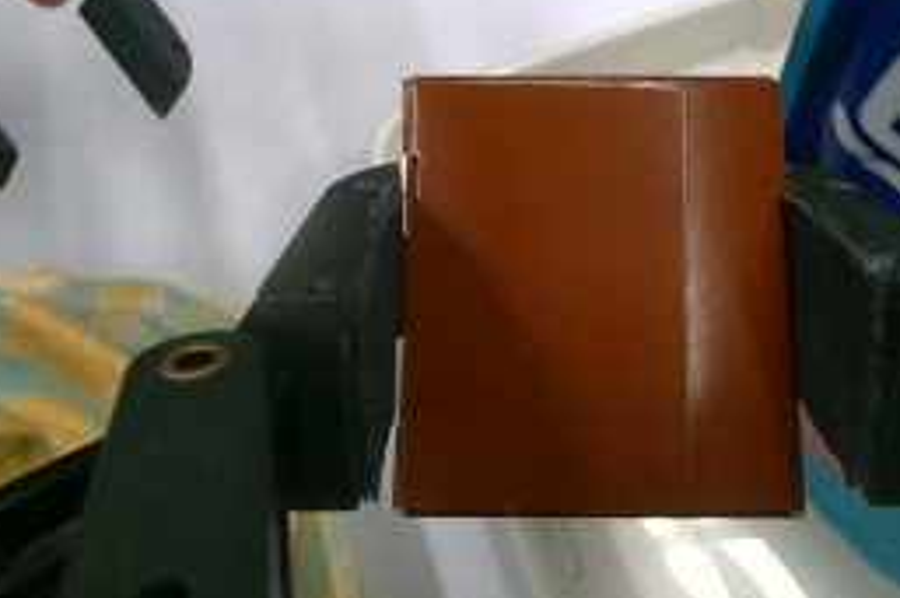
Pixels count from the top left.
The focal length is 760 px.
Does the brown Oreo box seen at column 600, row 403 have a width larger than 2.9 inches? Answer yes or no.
no

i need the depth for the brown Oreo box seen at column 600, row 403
about 3.6 inches

